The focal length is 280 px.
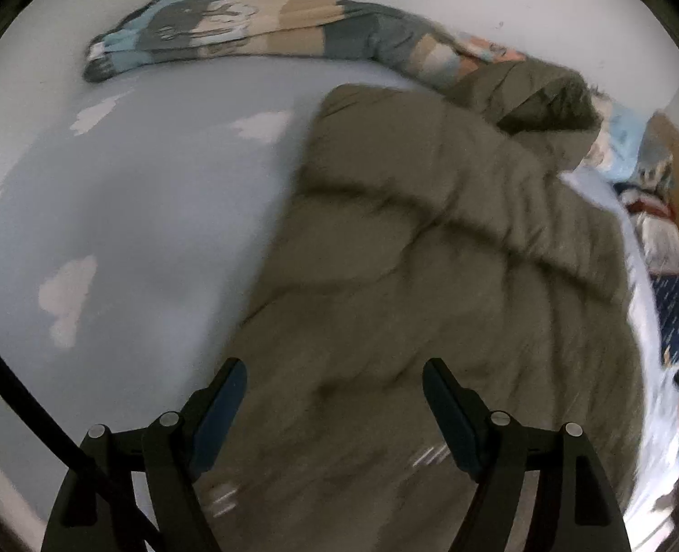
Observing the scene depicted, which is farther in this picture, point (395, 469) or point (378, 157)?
point (378, 157)

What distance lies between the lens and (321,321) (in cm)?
15.9

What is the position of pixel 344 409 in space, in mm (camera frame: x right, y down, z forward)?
(3, 72, 138)

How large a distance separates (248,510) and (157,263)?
19.4 centimetres

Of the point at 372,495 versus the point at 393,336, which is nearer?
the point at 372,495

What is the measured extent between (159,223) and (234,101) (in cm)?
22.9

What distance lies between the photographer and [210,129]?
0.933 feet

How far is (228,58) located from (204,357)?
0.569m

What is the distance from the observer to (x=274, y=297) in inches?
6.30

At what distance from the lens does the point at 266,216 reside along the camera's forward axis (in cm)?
23.1

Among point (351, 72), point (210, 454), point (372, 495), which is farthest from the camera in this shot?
point (351, 72)

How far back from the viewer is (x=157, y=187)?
0.233 metres

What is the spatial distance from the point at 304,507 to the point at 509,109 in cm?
48.5

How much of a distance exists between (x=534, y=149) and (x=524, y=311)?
284 millimetres

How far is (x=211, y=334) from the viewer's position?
0.180m

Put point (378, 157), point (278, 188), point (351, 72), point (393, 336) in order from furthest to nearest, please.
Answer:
point (351, 72)
point (278, 188)
point (378, 157)
point (393, 336)

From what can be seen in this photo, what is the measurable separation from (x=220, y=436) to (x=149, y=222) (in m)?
0.223

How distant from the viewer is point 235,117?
0.301 metres

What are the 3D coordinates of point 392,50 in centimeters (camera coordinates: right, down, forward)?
(11.1, -46.6, 42.8)

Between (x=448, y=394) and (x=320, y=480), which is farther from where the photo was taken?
(x=320, y=480)

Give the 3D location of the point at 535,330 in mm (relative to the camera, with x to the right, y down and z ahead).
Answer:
(159, 42, 181)

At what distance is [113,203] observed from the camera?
0.218 m

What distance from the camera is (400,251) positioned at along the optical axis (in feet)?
0.631
